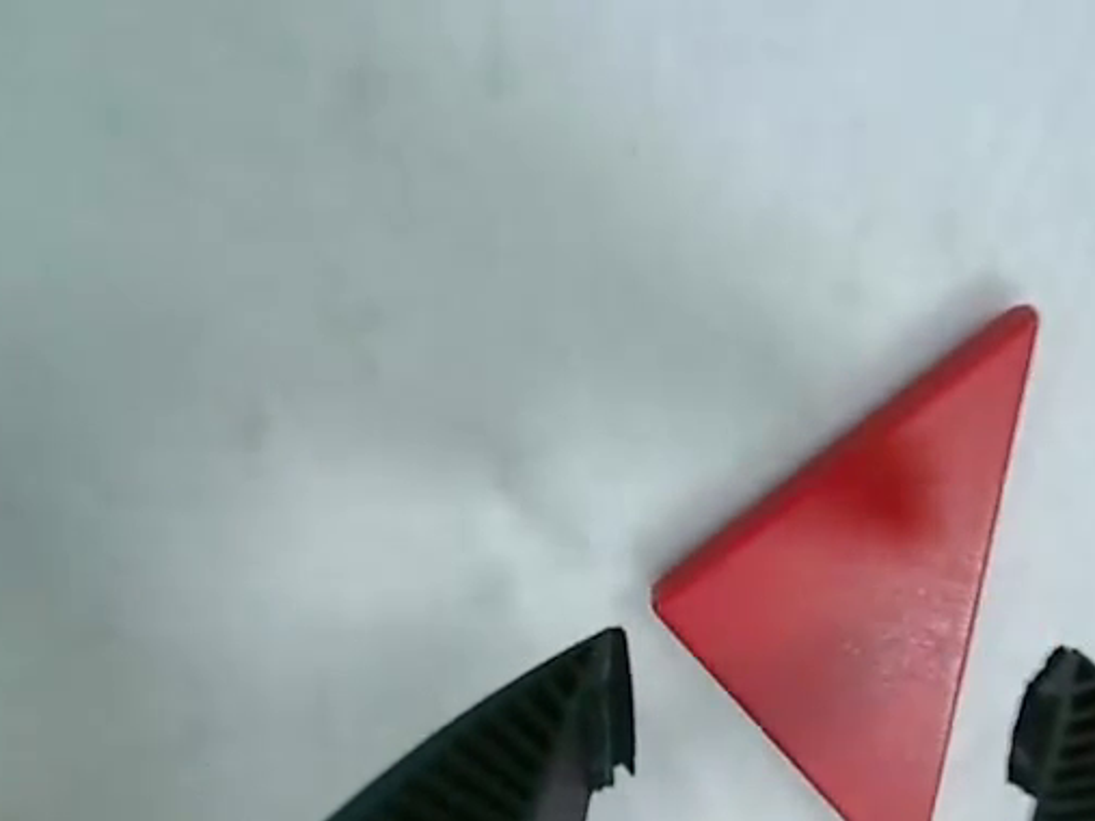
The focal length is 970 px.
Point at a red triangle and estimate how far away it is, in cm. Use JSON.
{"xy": [823, 606], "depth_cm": 15.2}
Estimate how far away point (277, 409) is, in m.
0.145
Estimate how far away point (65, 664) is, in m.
0.159
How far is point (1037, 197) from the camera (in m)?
0.134
